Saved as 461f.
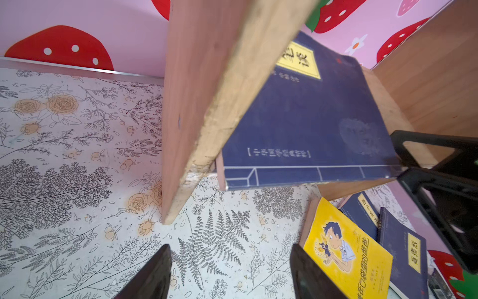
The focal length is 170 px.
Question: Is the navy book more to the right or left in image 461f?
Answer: Right

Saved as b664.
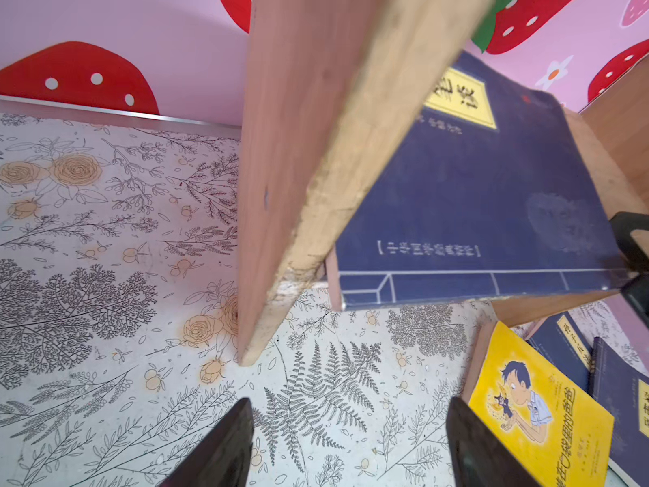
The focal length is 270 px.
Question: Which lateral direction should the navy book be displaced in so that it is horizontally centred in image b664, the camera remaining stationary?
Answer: Left

